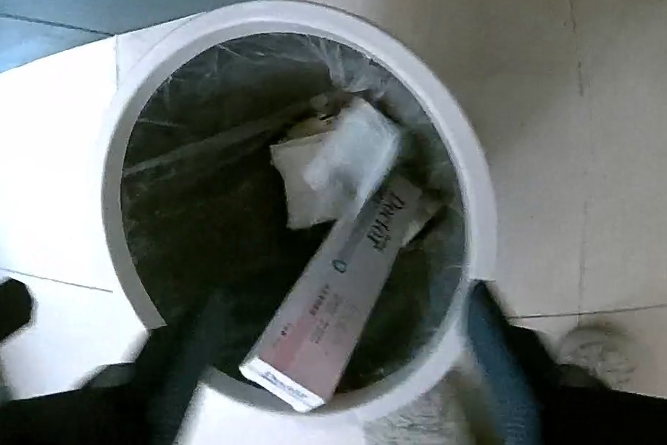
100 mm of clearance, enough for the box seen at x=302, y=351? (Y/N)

Y

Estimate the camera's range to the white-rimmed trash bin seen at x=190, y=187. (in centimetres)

35.3 cm

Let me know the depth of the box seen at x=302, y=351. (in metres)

0.253 m

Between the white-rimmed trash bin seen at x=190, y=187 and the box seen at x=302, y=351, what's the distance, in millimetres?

170 mm

